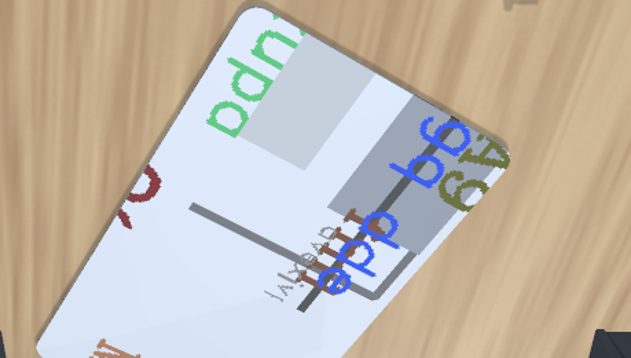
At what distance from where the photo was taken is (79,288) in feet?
0.504

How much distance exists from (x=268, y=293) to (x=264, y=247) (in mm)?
11

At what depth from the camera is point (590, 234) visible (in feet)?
0.510

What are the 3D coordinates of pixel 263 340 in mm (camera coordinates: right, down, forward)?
(-10, 32, 163)

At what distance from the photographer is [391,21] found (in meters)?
0.131

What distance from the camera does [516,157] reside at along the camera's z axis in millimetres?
146

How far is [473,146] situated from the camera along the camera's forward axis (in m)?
0.143

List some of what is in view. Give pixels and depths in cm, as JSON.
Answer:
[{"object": "card", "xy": [267, 232], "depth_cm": 15.0}]

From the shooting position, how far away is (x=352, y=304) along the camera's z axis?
16.0 centimetres

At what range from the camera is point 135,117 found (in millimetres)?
137

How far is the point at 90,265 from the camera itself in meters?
0.151

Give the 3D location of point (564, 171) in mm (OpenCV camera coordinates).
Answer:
(43, -1, 148)
